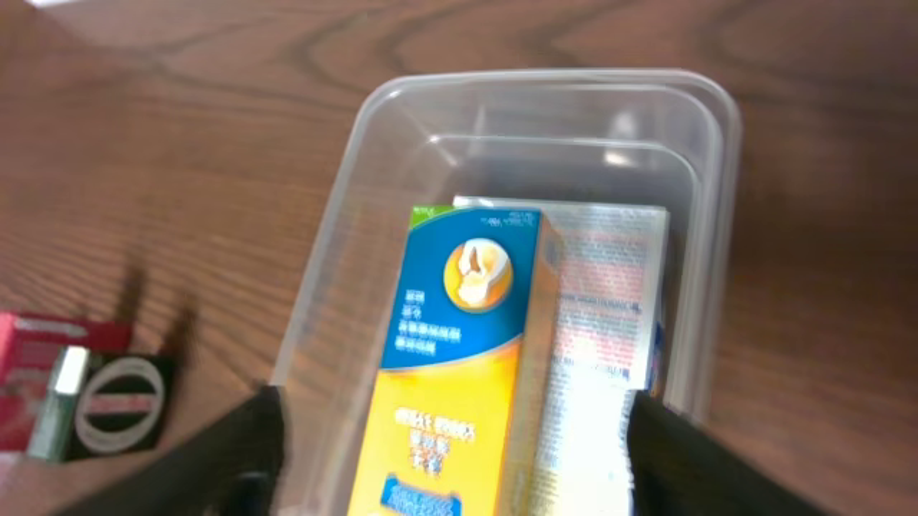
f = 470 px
- side shift to align with the red box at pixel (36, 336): Left: 27 centimeters
- the red box offset from the gripper tips along pointing direction: 17 centimeters
